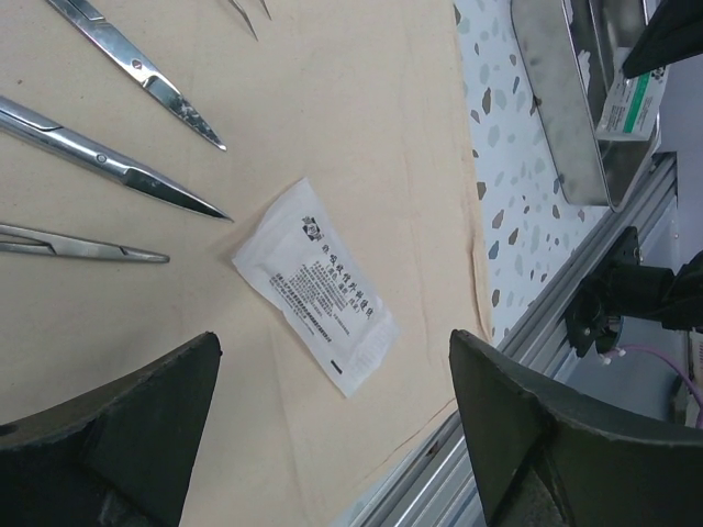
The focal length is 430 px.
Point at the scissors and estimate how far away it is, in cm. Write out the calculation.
Position in the image: (20, 121)
Edges: (105, 177), (117, 153)
Span in the image = sqrt((117 - 105)^2 + (177 - 153)^2) = 27 px
True span ≈ 1.0 cm
Distance from the camera = focal length * true span / span in the image = 430 * 1.0 / 27 = 15.9 cm
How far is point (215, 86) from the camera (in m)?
0.191
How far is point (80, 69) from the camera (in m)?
0.158
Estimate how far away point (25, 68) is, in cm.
14.8
